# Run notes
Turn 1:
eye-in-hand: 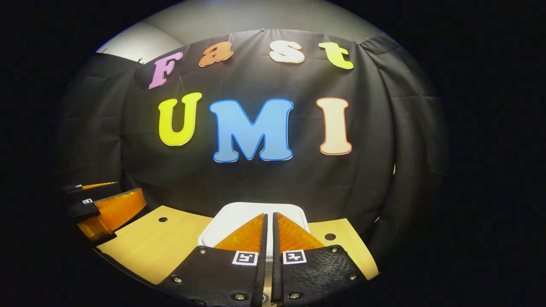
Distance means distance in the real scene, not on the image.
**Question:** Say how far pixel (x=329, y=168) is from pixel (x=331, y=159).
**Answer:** 44 millimetres

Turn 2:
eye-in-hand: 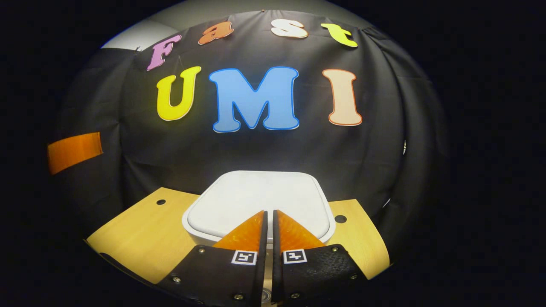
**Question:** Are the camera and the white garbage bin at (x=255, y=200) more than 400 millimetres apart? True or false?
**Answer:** false

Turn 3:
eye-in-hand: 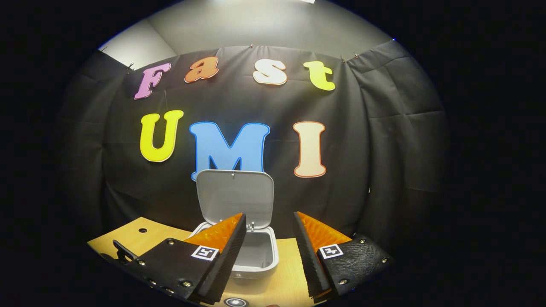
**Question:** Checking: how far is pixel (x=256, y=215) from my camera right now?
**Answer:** 324 millimetres

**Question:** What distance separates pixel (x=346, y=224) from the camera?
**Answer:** 618 millimetres

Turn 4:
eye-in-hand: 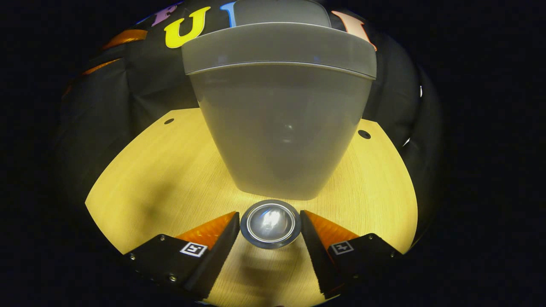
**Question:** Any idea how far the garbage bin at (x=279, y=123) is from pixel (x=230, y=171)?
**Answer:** 121 millimetres

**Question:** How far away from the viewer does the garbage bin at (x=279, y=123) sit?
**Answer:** 107 millimetres

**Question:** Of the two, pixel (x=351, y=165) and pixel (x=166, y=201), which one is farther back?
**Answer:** pixel (x=351, y=165)

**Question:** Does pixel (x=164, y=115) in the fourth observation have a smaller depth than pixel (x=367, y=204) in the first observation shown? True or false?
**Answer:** true

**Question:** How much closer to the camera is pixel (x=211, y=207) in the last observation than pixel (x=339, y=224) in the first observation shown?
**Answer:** 331 millimetres

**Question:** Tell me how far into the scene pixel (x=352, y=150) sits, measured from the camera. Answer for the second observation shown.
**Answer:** 495 millimetres

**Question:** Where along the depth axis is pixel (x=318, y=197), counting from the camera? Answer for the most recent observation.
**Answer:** 228 millimetres

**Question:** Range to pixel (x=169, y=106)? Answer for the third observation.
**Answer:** 490 millimetres

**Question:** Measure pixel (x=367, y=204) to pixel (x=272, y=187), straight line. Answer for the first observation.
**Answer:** 535 millimetres

